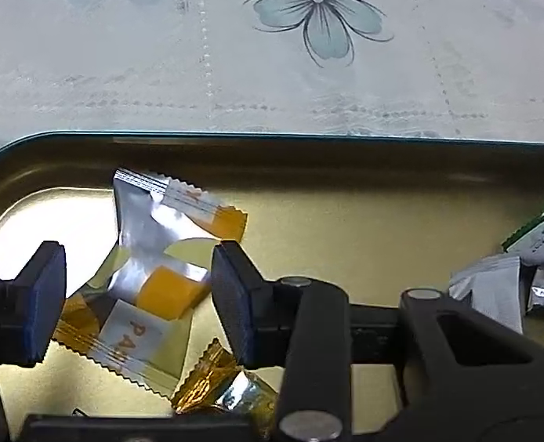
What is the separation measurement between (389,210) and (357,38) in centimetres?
9.9

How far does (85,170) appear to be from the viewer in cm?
21.8

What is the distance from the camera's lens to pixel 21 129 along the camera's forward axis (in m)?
0.23

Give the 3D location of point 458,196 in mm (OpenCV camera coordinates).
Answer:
(90, -9, 271)

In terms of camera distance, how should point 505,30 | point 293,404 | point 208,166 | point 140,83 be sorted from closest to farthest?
point 293,404
point 208,166
point 140,83
point 505,30

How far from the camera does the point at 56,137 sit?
19.5 cm

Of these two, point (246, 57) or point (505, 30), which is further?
point (505, 30)

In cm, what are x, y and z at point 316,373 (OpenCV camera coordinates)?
(0.7, 2.1, 7.9)

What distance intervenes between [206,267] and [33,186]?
0.247 feet

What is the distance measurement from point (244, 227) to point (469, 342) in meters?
0.14

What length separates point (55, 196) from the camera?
21.9 cm

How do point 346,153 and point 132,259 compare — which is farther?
point 346,153

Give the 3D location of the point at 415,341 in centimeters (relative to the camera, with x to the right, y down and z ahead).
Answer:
(2.4, 2.0, 9.2)

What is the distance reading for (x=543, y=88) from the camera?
325 mm

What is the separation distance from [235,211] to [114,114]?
73mm

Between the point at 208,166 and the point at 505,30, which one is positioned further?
the point at 505,30

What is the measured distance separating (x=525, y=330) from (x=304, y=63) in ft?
0.56

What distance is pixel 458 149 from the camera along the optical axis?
24.6 cm

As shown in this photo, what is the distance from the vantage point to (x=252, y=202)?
243mm

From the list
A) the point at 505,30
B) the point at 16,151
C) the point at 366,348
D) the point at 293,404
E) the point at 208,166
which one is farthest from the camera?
the point at 505,30

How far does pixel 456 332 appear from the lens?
0.10 m

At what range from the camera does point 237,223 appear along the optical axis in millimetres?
226

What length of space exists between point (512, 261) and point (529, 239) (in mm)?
27
